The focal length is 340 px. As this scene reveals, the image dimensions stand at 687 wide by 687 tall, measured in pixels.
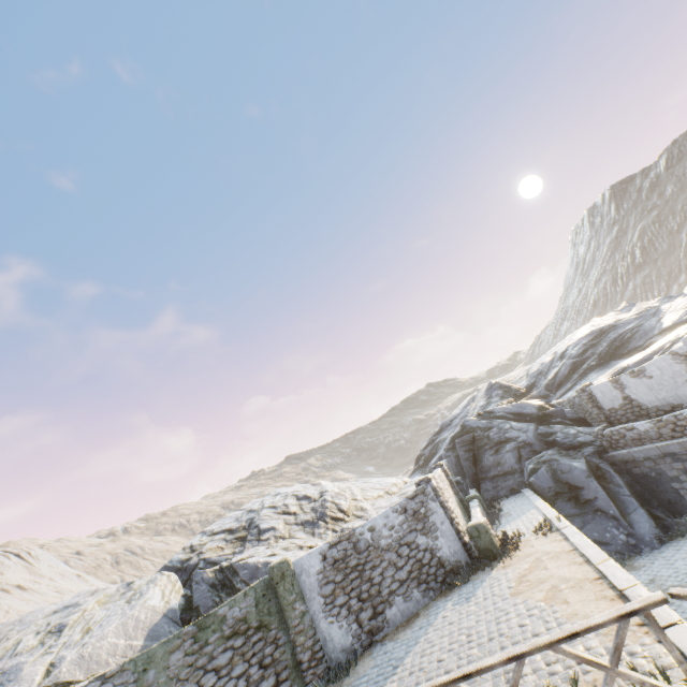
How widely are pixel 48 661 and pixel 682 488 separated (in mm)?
22965

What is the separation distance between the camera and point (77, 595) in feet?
48.2

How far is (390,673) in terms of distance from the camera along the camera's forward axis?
823cm

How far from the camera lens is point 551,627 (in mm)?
6844

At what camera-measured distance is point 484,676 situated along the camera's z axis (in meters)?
6.48

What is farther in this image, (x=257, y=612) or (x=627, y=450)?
(x=627, y=450)

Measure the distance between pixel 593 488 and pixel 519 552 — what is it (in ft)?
25.0

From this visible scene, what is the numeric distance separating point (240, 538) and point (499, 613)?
47.2 ft

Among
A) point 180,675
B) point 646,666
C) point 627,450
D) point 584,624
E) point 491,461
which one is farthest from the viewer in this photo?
point 491,461

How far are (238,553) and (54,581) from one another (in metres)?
60.2

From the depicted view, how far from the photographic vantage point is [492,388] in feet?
95.3

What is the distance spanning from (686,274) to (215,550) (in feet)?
337

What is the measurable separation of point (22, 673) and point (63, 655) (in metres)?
0.97

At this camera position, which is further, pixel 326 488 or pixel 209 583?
pixel 326 488

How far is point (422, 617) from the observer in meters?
10.2

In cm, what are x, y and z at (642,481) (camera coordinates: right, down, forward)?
(1351, 623, 1552)

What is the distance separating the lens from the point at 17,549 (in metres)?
58.3

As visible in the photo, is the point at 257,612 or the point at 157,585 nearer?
the point at 257,612

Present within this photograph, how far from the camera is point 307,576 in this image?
10625 mm

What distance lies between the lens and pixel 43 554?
59.5 metres

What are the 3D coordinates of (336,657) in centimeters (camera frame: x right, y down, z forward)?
(-20, 898, 982)

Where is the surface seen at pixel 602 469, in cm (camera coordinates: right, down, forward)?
(1239, 603, 1642)

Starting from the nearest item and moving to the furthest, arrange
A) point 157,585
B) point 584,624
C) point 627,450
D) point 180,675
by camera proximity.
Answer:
1. point 584,624
2. point 180,675
3. point 157,585
4. point 627,450
